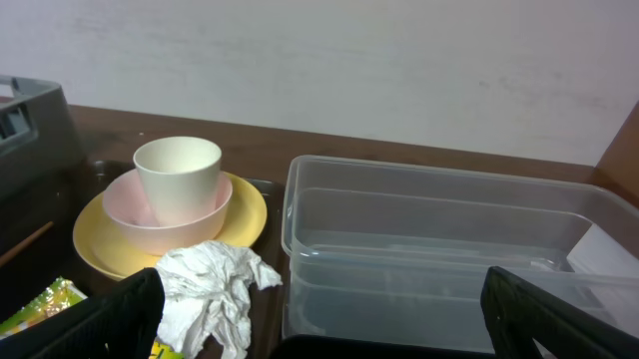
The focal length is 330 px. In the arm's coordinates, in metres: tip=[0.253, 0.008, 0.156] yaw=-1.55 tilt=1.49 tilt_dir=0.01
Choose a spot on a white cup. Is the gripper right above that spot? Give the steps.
White cup: pixel (176, 161)
Going straight down, the gripper lands: below the image
Offset right in the image ~ -0.135 m
Offset up in the image ~ 0.223 m
Image right, in the arm's axes = (cos(yaw), sin(yaw)) = (cos(-1.55), sin(-1.55)) = (0.021, -1.000)
Image up, in the arm's axes = (-sin(yaw), cos(yaw)) = (1.000, 0.021)
Move = offset right * image right + offset up * image up = -0.135 * (0.021, -1.000) + 0.223 * (1.000, 0.021) = (0.220, 0.140) m
Goal = tip + move = (0.253, 0.008) + (0.220, 0.140) = (0.473, 0.148) m
Distance to move = sqrt(0.220**2 + 0.140**2) = 0.261 m
Lined up (within 0.02 m)? 0.261 >= 0.02, so no
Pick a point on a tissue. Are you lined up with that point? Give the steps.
Tissue: pixel (210, 270)
Going straight down, the gripper lands: below the image
Offset right in the image ~ -0.076 m
Offset up in the image ~ 0.121 m
Image right, in the arm's axes = (cos(yaw), sin(yaw)) = (cos(-1.55), sin(-1.55)) = (0.021, -1.000)
Image up, in the arm's axes = (-sin(yaw), cos(yaw)) = (1.000, 0.021)
Move = offset right * image right + offset up * image up = -0.076 * (0.021, -1.000) + 0.121 * (1.000, 0.021) = (0.119, 0.079) m
Goal = tip + move = (0.253, 0.008) + (0.119, 0.079) = (0.372, 0.087) m
Distance to move = sqrt(0.119**2 + 0.079**2) = 0.143 m
Lined up (within 0.02 m)? 0.143 >= 0.02, so no
